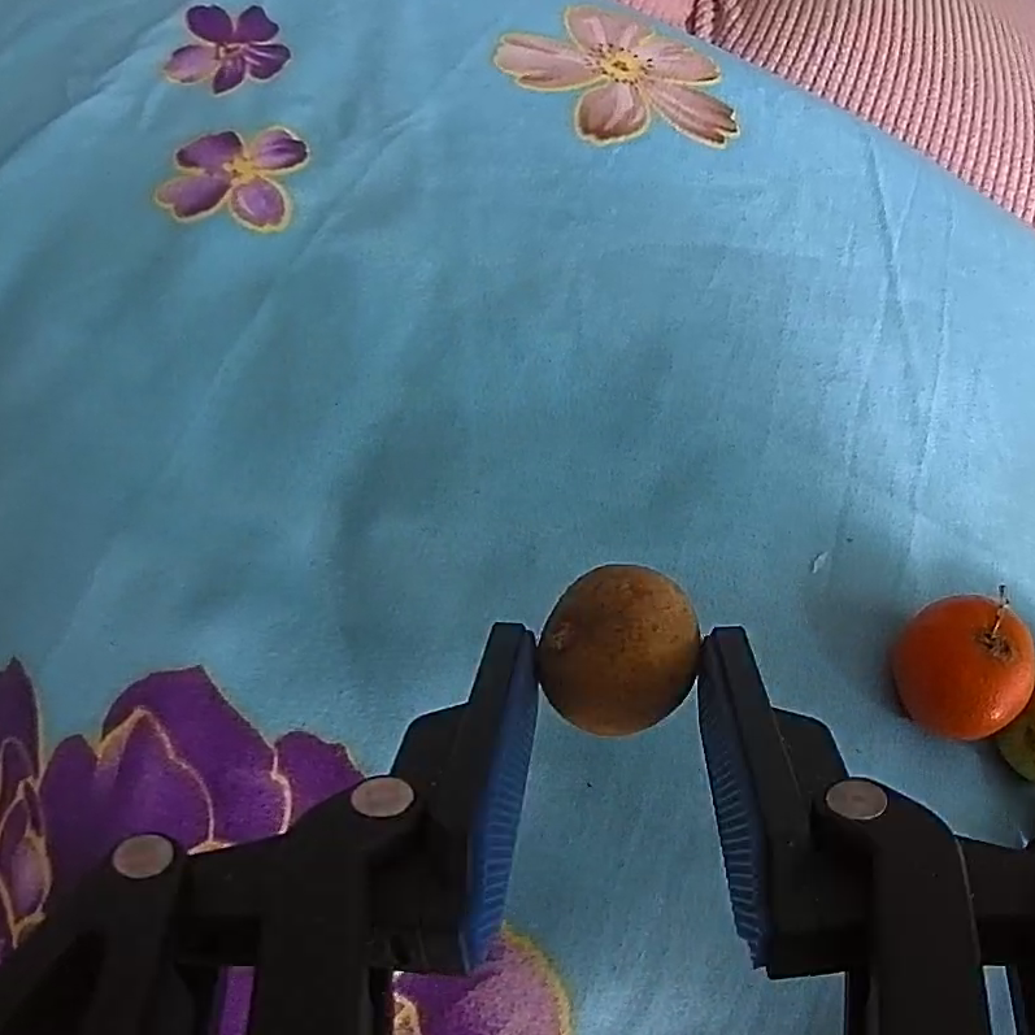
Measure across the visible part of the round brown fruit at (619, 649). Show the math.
Real size ≈ 2.6 cm
Opposite edges: (592, 734), (647, 568)
Size in pixels = √((647 − 592)² + (734 − 568)²) = 175 px
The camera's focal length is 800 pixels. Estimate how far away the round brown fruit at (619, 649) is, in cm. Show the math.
Distance from the camera = focal length × real size / size in pixels = 800 × 2.6 / 175 = 11.9 cm
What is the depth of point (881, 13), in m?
0.396
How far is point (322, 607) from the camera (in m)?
0.150
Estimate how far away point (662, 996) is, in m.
0.129
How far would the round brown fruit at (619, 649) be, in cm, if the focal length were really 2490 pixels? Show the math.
Distance from the camera = focal length × real size / size in pixels = 2490 × 2.6 / 175 = 37.0 cm
